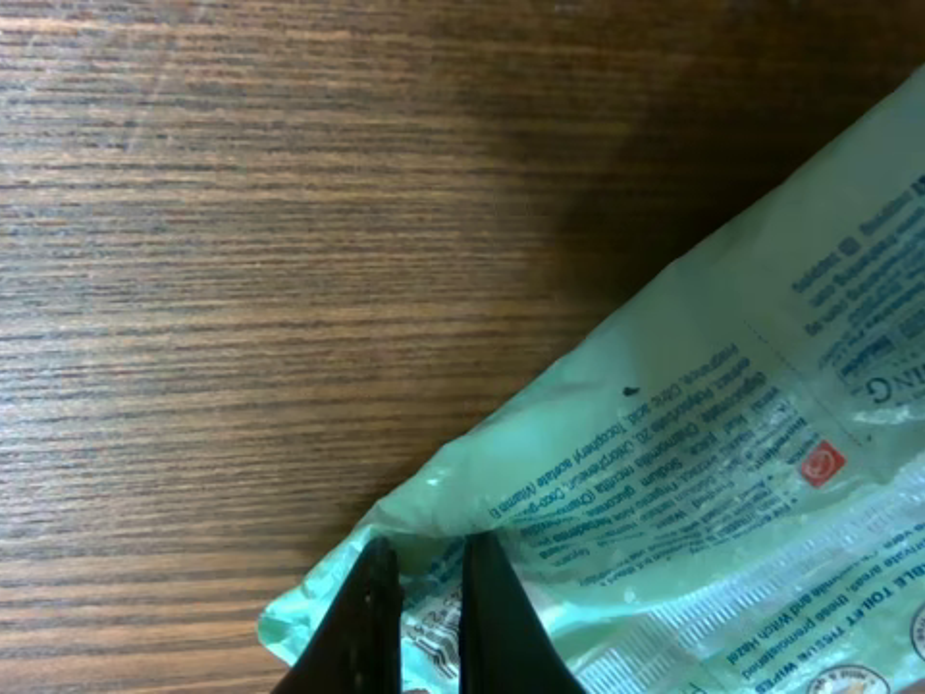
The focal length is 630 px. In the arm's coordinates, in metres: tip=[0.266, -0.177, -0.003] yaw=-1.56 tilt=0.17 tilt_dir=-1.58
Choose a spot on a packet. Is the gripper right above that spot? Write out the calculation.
Packet: pixel (754, 482)
Spot straight below the gripper: (426, 570)
Offset right in the picture ≈ 0.041 m
Offset up in the picture ≈ 0.022 m
Picture right, in the arm's axes = (cos(yaw), sin(yaw)) = (cos(-1.56), sin(-1.56)) = (0.011, -1.000)
Picture up, in the arm's axes = (-sin(yaw), cos(yaw)) = (1.000, 0.011)
Move = offset right · picture right + offset up · picture up = 0.041 · (0.011, -1.000) + 0.022 · (1.000, 0.011) = (0.022, -0.041) m
Target = tip + move = (0.266, -0.177) + (0.022, -0.041) = (0.288, -0.218) m
Distance to move = √(0.022² + (-0.041)²) = 0.047 m
Lined up (within 0.02 m)? 0.047 ≥ 0.02, so no
